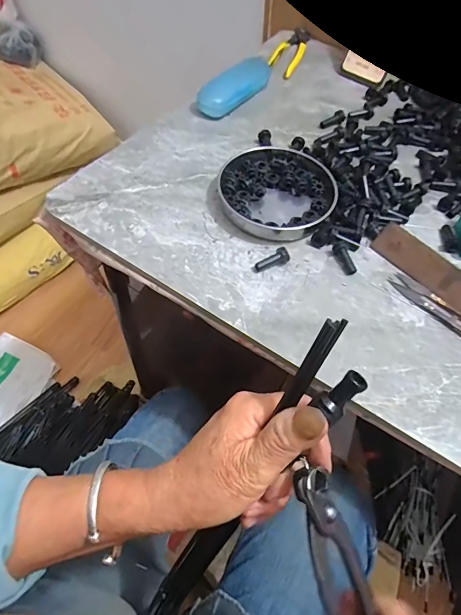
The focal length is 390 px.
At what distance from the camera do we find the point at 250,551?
43.9cm

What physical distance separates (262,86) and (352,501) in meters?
0.611

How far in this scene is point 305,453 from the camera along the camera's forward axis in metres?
0.246

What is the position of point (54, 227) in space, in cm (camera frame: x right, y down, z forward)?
(-21.9, -9.9, 49.0)

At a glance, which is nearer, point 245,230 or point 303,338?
point 303,338

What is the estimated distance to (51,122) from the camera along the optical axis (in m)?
1.098

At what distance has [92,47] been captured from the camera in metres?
1.391

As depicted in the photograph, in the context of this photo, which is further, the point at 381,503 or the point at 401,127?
the point at 381,503

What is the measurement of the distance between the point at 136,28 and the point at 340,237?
4.721 feet

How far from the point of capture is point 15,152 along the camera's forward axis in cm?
104.7

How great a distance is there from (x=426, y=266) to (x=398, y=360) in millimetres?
119

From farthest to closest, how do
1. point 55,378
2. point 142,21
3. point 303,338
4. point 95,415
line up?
point 142,21
point 55,378
point 95,415
point 303,338

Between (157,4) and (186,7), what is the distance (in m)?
0.107

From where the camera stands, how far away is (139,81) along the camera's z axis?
1.551 meters

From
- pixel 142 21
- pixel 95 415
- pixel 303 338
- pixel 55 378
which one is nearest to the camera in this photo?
pixel 303 338

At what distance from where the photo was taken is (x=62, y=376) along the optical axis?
1154 millimetres

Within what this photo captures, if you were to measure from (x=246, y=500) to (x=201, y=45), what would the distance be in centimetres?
176.0

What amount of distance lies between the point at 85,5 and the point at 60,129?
1.765ft

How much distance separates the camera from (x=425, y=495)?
0.991 metres

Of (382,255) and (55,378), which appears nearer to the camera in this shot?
(382,255)

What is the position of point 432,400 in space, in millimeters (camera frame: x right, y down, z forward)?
(189, 87, 369)

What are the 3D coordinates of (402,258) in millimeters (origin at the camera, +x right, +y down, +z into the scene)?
(196, -56, 449)

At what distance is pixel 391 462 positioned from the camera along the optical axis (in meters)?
1.056
